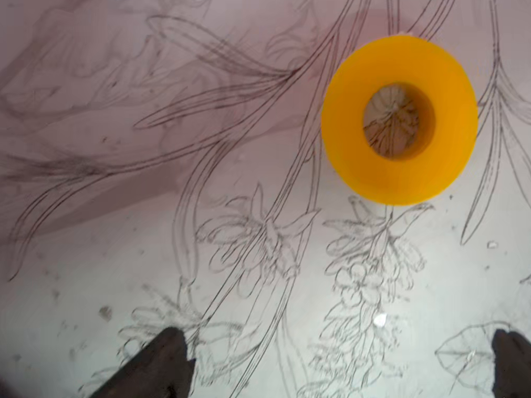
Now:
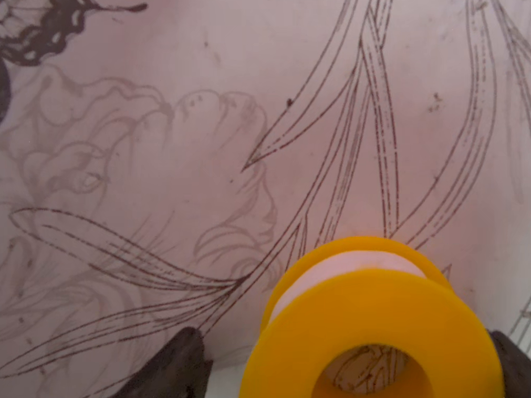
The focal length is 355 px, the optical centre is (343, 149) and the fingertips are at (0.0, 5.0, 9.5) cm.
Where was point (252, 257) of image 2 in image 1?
[302, 56]
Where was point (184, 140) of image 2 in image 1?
out of view
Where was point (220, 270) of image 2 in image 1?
[281, 63]
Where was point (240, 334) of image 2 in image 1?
[294, 106]
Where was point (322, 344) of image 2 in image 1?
[369, 84]
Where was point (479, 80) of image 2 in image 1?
out of view
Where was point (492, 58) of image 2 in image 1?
out of view
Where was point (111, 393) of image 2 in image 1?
[208, 143]
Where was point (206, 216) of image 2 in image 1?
[273, 26]
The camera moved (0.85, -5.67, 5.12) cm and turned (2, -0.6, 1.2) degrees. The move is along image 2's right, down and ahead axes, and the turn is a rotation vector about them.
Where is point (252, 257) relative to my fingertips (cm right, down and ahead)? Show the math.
In image 1: (302, 56)
Lens distortion: small, but non-square pixels can throw off triangulation
Estimated depth ≈ 9.4 cm
Right of the camera ≈ -2.4 cm
Down from the camera ≈ 2.7 cm
From the fingertips = (right, down, depth) - fingertips = (-2.4, 2.7, 9.4) - (0.0, 5.0, 9.5) = (-2.4, -2.3, -0.1) cm
If I closed now, would that point be between the fingertips? no
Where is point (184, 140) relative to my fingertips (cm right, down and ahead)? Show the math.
In image 1: out of view, so can't triangulate
Estimated depth ≈ 9.1 cm
Right of the camera = (x - centre x) * depth / focal length = (184 - 343) * 9.1 / 355 = -4.1 cm
Down from the camera = (y - centre y) * depth / focal length = (140 - 149) * 9.1 / 355 = -0.2 cm
From the fingertips = (right, down, depth) - fingertips = (-4.1, -0.2, 9.1) - (0.0, 5.0, 9.5) = (-4.1, -5.2, -0.4) cm
If I closed now, would that point be between the fingertips? no
